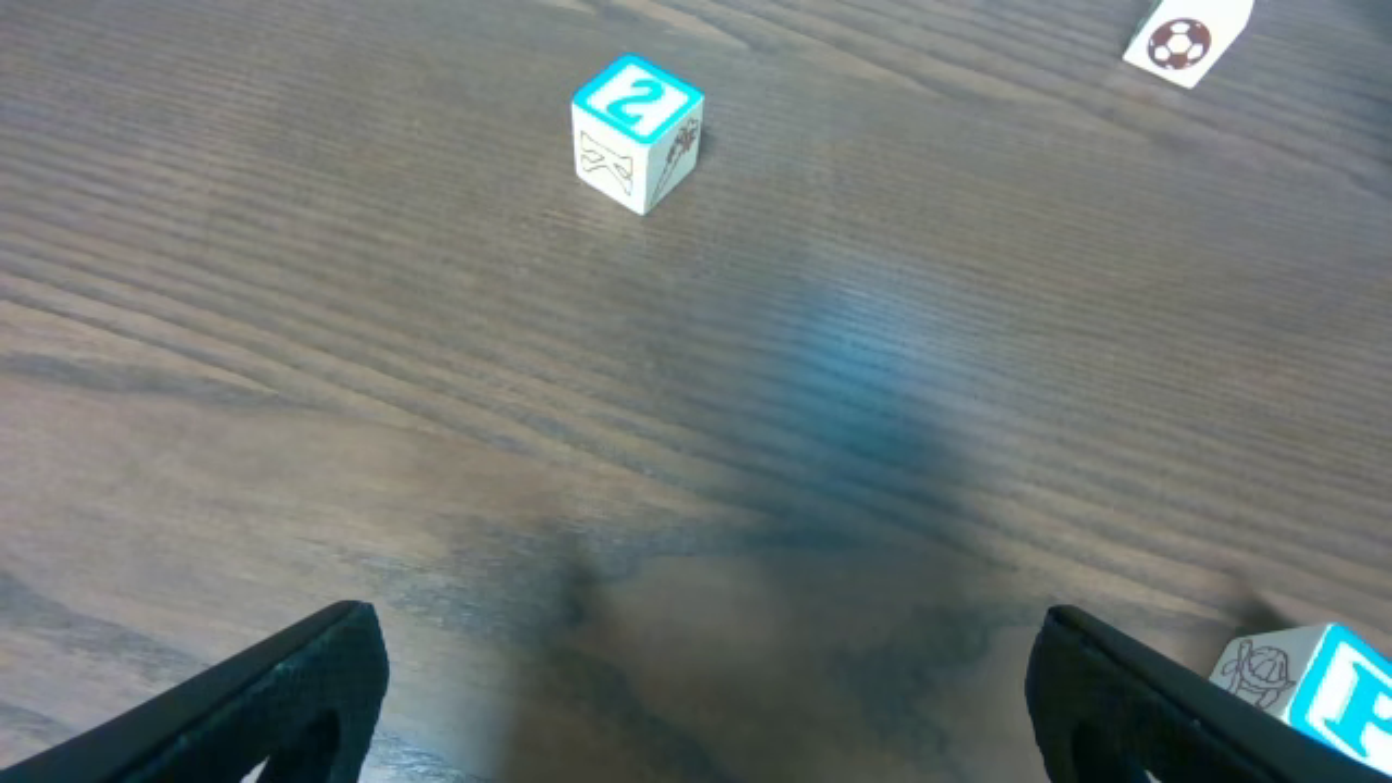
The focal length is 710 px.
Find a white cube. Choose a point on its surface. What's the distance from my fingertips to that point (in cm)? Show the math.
Where the fingertips would meet: at (694, 642), depth ≈ 9.5 cm
White cube: at (636, 109), depth ≈ 20.6 cm
Forward = object depth − fingertip depth = 20.6 − 9.5 = 11.1 cm
Right of the fingertips ≈ -1.8 cm
Down from the fingertips ≈ -11.6 cm
Straight-line distance = √(forward² + right² + down²) = √(11.1² + (-1.8)² + (-11.6)²) = 16.2 cm
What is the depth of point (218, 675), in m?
0.070
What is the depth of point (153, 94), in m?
0.232
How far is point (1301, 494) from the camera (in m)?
0.206
